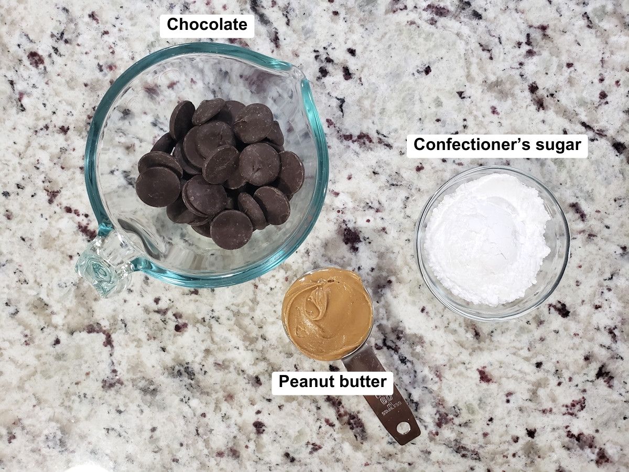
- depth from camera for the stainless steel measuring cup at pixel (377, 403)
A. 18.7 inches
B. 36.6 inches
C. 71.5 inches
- A
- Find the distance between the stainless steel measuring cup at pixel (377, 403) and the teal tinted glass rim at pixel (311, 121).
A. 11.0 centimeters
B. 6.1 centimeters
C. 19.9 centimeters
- C
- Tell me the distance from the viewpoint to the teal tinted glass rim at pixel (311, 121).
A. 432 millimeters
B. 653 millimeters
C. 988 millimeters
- A
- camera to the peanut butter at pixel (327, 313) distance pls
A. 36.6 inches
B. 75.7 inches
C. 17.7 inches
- C
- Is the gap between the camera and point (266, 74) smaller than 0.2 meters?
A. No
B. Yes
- A
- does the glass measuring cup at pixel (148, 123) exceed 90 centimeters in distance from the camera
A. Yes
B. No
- B
